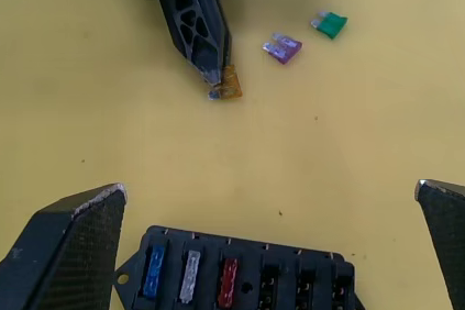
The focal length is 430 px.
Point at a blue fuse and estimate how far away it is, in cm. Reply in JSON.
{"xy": [150, 288], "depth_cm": 17.0}
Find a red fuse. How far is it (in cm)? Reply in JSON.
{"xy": [225, 298], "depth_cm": 17.0}
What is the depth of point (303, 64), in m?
0.26
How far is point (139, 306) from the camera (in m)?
0.17
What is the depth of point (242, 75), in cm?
24.9
